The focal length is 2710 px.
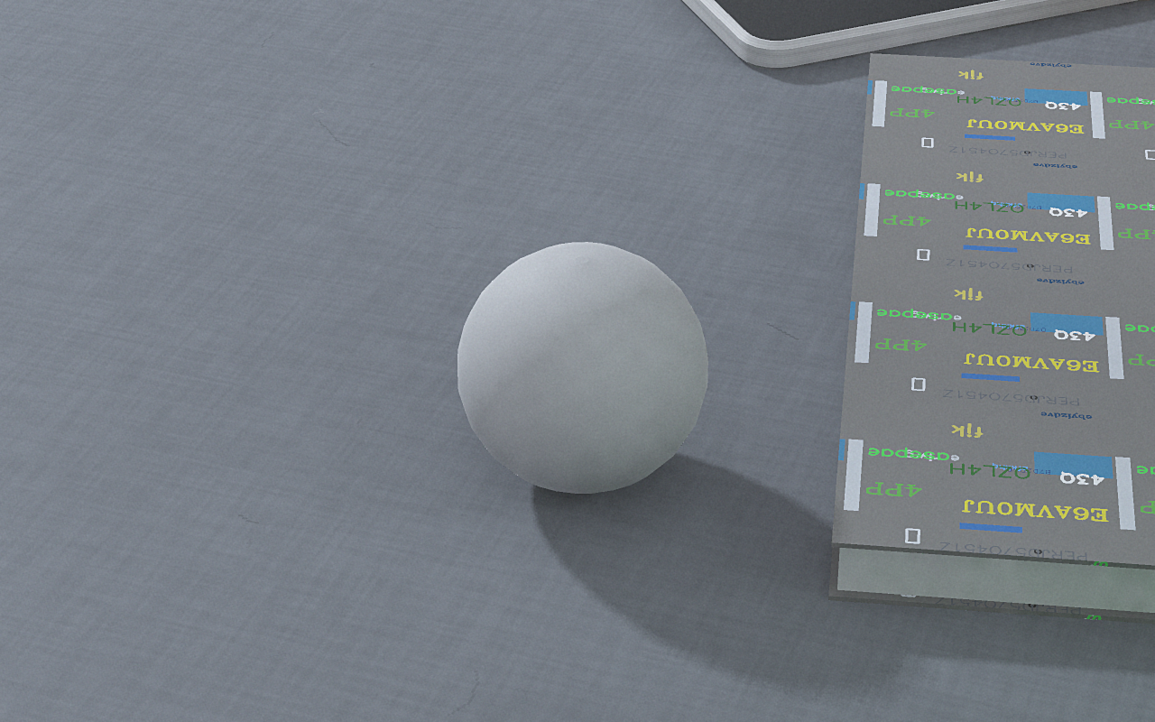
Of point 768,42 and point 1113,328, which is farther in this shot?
point 768,42

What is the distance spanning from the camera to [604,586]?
0.504 meters

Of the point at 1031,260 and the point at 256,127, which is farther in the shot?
the point at 256,127

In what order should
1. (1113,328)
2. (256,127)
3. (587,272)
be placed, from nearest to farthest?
(587,272) < (1113,328) < (256,127)

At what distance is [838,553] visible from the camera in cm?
51.0

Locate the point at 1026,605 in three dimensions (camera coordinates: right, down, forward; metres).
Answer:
(0.082, 0.045, 0.497)

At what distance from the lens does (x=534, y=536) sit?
20.35 inches

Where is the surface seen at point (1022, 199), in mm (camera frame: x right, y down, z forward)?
(98, -36, 598)

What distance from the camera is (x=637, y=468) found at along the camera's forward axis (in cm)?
51.1

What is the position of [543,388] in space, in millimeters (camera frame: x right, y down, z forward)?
(-6, 5, 499)

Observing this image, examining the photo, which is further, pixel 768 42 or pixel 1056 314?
pixel 768 42

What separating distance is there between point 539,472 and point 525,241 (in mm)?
111

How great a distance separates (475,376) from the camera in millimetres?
508

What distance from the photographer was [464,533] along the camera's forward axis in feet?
1.699

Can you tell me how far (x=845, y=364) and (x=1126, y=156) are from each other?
0.111m

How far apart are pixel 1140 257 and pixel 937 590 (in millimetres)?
115

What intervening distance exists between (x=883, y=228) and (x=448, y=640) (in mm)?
154

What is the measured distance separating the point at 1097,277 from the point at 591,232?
115 millimetres

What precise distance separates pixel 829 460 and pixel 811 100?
0.506 ft

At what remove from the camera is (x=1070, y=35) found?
2.283 ft

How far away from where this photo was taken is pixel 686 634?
492 mm

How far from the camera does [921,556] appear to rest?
49.4cm

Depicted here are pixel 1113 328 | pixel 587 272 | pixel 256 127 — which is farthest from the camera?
pixel 256 127
